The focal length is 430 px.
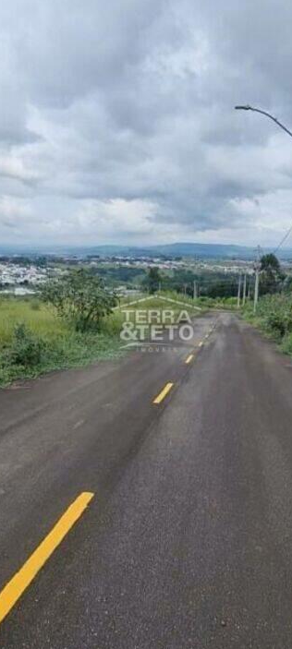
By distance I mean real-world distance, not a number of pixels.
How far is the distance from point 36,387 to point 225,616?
255 inches

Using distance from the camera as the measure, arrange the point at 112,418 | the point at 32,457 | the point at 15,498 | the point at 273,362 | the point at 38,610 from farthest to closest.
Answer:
the point at 273,362
the point at 112,418
the point at 32,457
the point at 15,498
the point at 38,610

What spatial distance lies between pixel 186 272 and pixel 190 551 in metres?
59.4

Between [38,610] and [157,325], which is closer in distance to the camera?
[38,610]

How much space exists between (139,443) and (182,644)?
303 cm

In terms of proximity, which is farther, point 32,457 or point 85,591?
point 32,457

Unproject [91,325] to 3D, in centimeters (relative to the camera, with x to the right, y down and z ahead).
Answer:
(-205, 4, 1617)

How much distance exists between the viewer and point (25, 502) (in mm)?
3647

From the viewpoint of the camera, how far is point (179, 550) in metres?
2.99

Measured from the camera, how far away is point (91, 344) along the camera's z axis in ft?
46.3

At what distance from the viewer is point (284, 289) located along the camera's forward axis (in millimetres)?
48307

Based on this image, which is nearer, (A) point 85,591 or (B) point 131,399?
(A) point 85,591

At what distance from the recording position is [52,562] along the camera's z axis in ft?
9.29

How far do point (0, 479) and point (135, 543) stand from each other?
5.48 feet

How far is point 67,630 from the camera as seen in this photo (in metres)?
2.25

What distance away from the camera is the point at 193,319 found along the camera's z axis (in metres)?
33.7

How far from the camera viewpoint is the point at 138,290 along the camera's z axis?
91.0 ft

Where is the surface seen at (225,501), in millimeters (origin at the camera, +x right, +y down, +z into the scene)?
(691, 1547, 3718)

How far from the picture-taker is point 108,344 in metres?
14.8

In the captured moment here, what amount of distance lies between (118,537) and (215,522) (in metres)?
0.78

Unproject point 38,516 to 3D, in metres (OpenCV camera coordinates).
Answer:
(-0.85, 1.52, 3.42)

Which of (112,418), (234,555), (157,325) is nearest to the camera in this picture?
(234,555)

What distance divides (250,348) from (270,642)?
1412 cm
